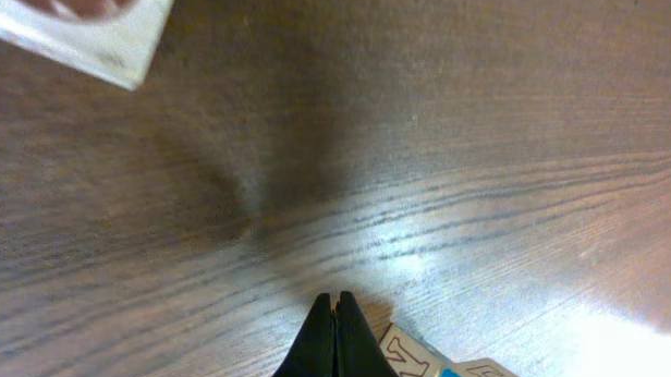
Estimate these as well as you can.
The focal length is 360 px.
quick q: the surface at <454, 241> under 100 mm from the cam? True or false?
false
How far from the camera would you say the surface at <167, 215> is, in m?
0.097 m
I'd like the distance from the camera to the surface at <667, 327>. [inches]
16.4 in
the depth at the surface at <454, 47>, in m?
0.141 m
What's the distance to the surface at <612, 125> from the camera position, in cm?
23.1 cm
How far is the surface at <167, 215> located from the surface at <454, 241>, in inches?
4.9 in
